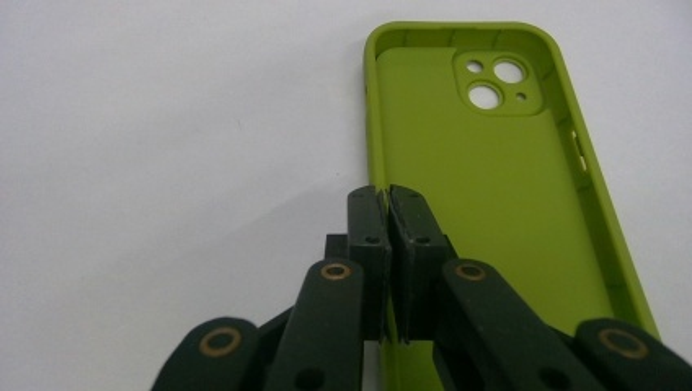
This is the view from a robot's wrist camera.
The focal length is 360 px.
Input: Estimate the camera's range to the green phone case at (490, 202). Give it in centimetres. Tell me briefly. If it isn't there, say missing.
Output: 11.5 cm from the camera.
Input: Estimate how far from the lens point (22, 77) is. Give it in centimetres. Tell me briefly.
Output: Around 14.3 cm.
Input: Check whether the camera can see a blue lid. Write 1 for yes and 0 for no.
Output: 0
